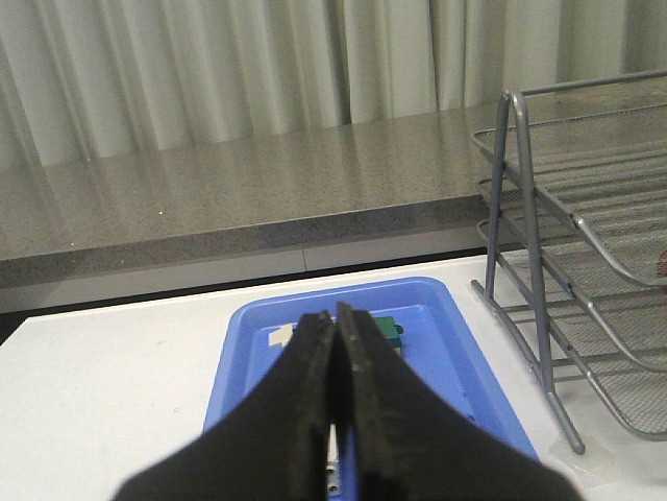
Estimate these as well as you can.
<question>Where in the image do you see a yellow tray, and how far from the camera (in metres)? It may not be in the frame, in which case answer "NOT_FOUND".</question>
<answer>NOT_FOUND</answer>
